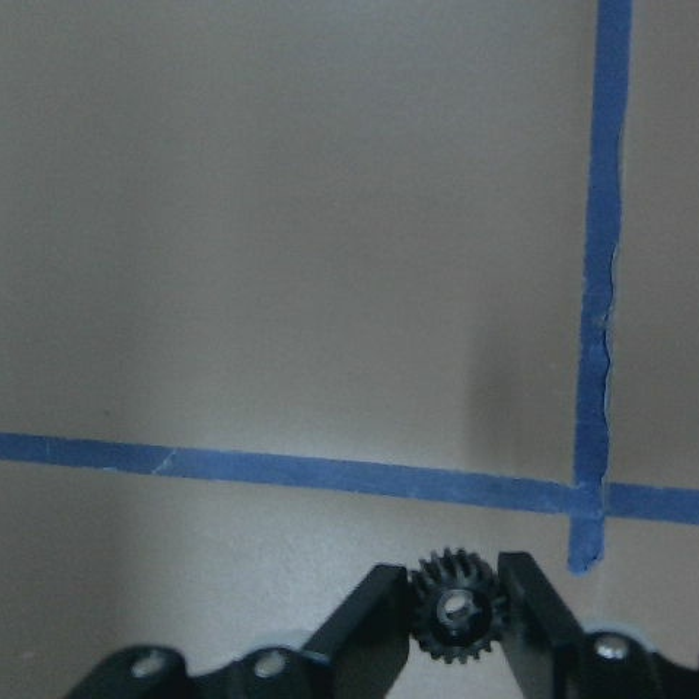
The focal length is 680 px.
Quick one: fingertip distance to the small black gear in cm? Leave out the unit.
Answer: 3.3
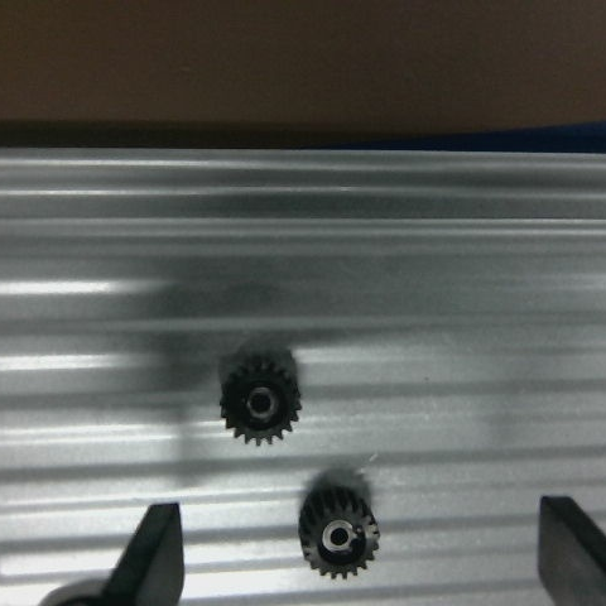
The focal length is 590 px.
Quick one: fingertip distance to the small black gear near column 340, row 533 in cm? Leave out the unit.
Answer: 0.8
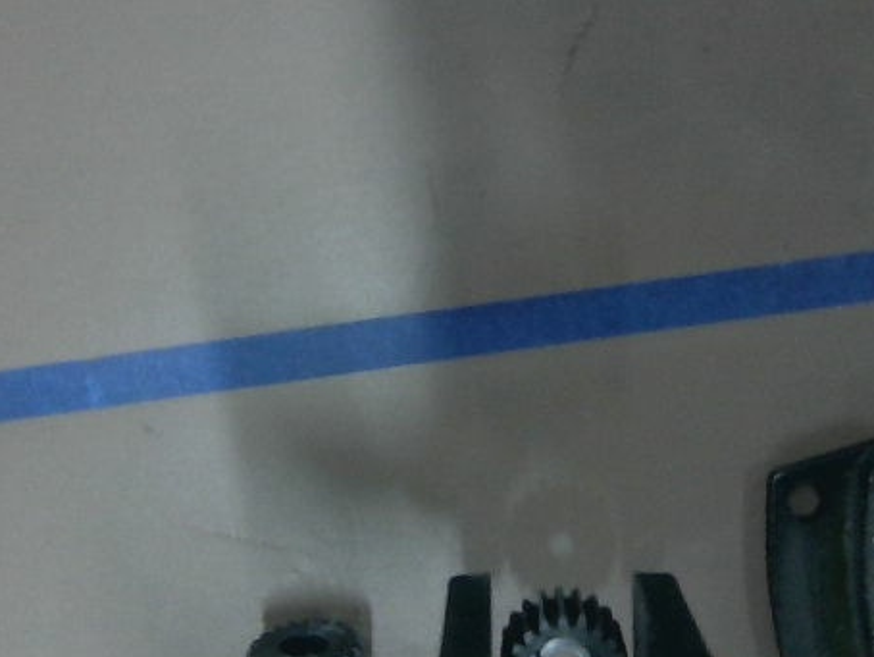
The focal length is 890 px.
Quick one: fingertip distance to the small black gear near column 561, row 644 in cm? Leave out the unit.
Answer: 1.0
